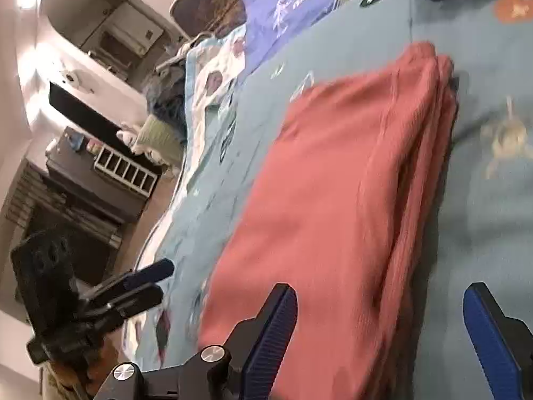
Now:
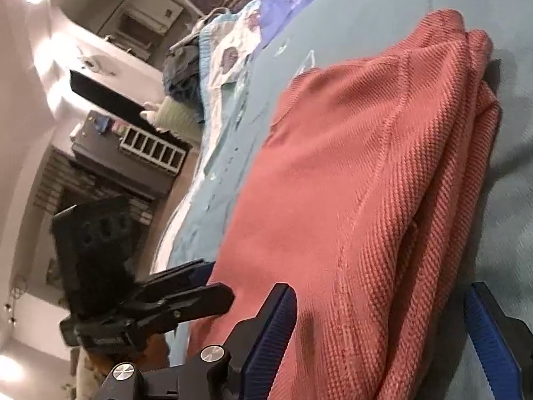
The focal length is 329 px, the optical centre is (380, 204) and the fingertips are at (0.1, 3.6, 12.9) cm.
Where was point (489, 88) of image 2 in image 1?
[450, 92]
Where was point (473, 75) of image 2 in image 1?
[440, 85]
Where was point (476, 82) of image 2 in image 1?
[442, 89]
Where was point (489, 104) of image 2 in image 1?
[450, 103]
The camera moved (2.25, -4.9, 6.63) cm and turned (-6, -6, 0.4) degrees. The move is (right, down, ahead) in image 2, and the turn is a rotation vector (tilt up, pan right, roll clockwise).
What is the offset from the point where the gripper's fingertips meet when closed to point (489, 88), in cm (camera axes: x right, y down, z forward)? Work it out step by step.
Same point in image 1: (450, 92)
Lens distortion: large, but it mostly cancels out here
With the camera's turn undone = (450, 92) rotated by (6, 6, -0.4) degrees = (490, 47)
Disparity in y = 47 − 88 = -41 px
Pixels from centre = 47 − 204 = -157 px
Depth = (focal length × move down − pixels from centre × move ahead) / disparity = (329 × (-4.9) − (-157) × 6.63) / (-41) = (-1612.1 − (-1040.91)) / (-41) = -571.19 / (-41) = 13.9 cm
Right of the camera ≈ 5.0 cm
Down from the camera ≈ -5.4 cm
From the fingertips = (right, down, depth) − fingertips = (5.0, -5.4, 13.9) − (0.1, 3.6, 12.9) = (4.9, -9.0, 1.0) cm
Between the fingers? no
